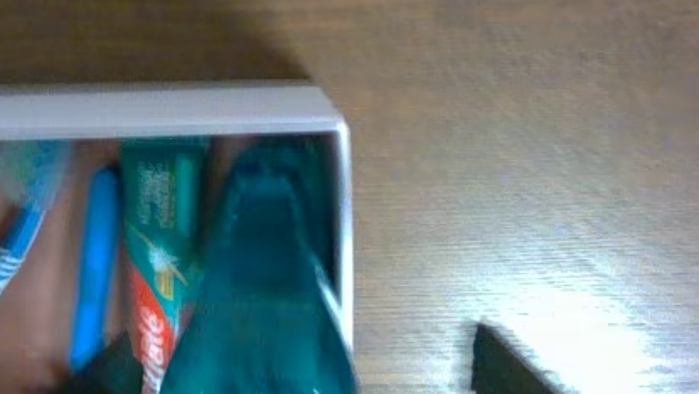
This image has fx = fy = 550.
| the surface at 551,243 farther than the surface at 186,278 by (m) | 0.036 |
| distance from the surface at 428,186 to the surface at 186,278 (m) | 0.100 |
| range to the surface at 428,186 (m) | 0.220 |
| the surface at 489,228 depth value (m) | 0.229 |
